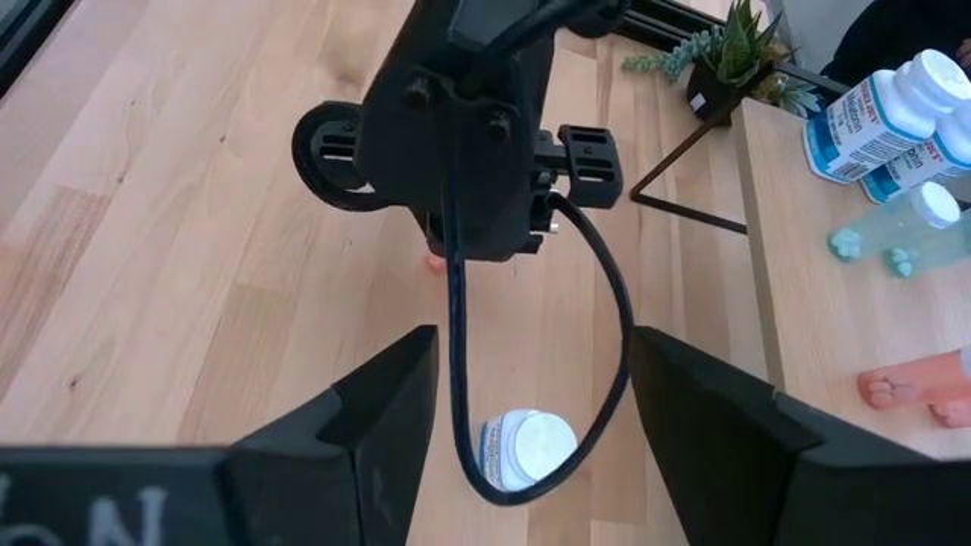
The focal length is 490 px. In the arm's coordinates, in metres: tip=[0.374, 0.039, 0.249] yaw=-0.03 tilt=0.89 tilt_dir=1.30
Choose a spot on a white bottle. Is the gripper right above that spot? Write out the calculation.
White bottle: pixel (882, 119)
Spot straight below the gripper: (389, 468)
Error right in the image ≈ 0.267 m
Error up in the image ≈ 0.193 m
Image right, in the arm's axes = (cos(yaw), sin(yaw)) = (cos(-0.03), sin(-0.03)) = (1.000, -0.030)
Image up, in the arm's axes = (-sin(yaw), cos(yaw)) = (0.030, 1.000)
Move = error right × image right + error up × image up = 0.267 × (1.000, -0.030) + 0.193 × (0.030, 1.000) = (0.273, 0.185) m
Goal = tip + move = (0.374, 0.039) + (0.273, 0.185) = (0.647, 0.224) m
Length of the move = √(0.273² + 0.185²) = 0.330 m
Lined up (within 0.02 m)? 0.330 ≥ 0.02, so no
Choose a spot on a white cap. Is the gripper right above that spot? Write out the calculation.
White cap: pixel (935, 203)
Spot straight below the gripper: (389, 468)
Error right in the image ≈ 0.267 m
Error up in the image ≈ 0.125 m
Image right, in the arm's axes = (cos(yaw), sin(yaw)) = (cos(-0.03), sin(-0.03)) = (1.000, -0.030)
Image up, in the arm's axes = (-sin(yaw), cos(yaw)) = (0.030, 1.000)
Move = error right × image right + error up × image up = 0.267 × (1.000, -0.030) + 0.125 × (0.030, 1.000) = (0.271, 0.117) m
Goal = tip + move = (0.374, 0.039) + (0.271, 0.117) = (0.645, 0.156) m
Length of the move = √(0.271² + 0.117²) = 0.295 m
Lined up (within 0.02 m)? 0.295 ≥ 0.02, so no
